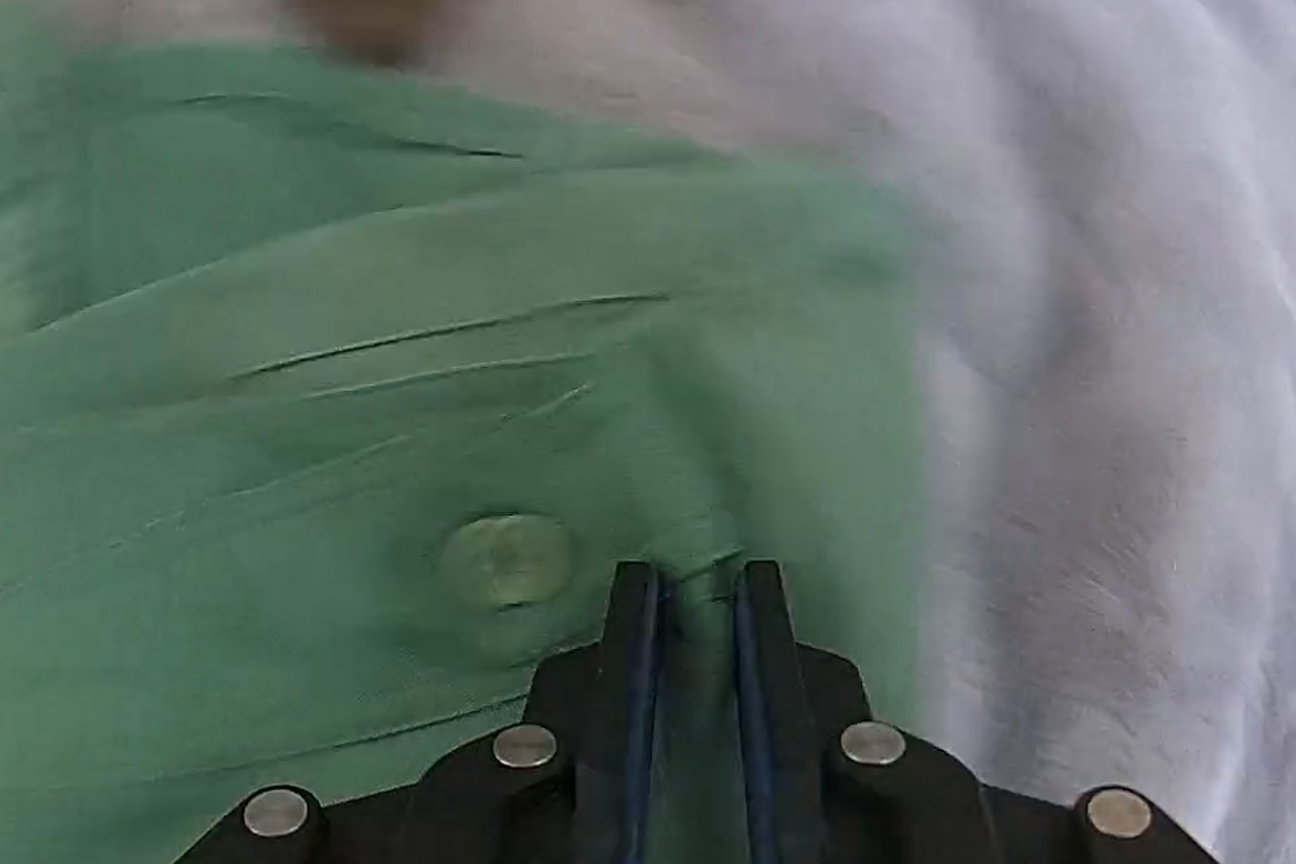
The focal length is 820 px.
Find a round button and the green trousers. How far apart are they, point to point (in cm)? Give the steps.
Round button: at (509, 558), depth ≈ 13.4 cm
Green trousers: at (252, 410), depth ≈ 13.6 cm
Gap in the image plane ≈ 5.6 cm
Depth gap = 13.6 - 13.4 = 0.2 cm
Distance = √(gap in the image plane² + depth gap²) = √(5.6² + 0.2²) = 5.6 cm
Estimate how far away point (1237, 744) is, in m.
0.132
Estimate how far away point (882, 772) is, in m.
0.074
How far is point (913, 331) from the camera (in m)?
0.152
